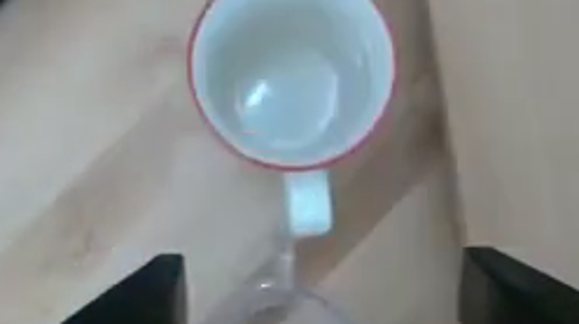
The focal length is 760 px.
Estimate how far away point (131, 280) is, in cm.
9.4
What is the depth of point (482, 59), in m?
0.361
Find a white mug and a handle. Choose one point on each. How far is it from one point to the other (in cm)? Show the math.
White mug: at (293, 38), depth ≈ 30.6 cm
Handle: at (307, 187), depth ≈ 30.7 cm
Offset across the image ≈ 6.1 cm
Depth offset = 30.7 - 30.6 = 0.1 cm
Straight-line distance = √(offset across the image² + depth offset²) = √(6.1² + 0.1²) = 6.1 cm
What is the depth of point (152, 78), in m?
0.406
